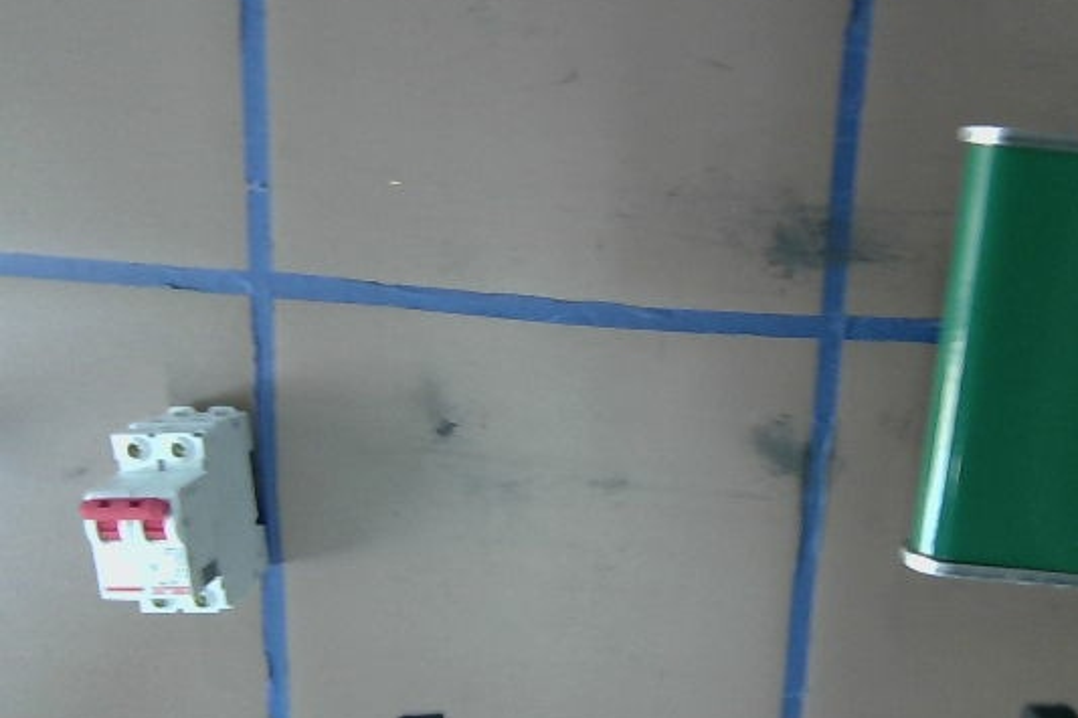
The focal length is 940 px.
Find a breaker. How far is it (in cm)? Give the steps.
Pixel: (176, 541)
Opposite edges: (159, 417), (183, 612)
Apparent span = √((183 - 159)² + (612 - 417)²) = 196 px
True span ≈ 7.9 cm
Distance from the camera = focal length × true span / apparent span = 940 × 7.9 / 196 = 37.9 cm
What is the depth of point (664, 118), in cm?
38.0
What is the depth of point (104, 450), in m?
0.417
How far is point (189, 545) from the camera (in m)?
0.359
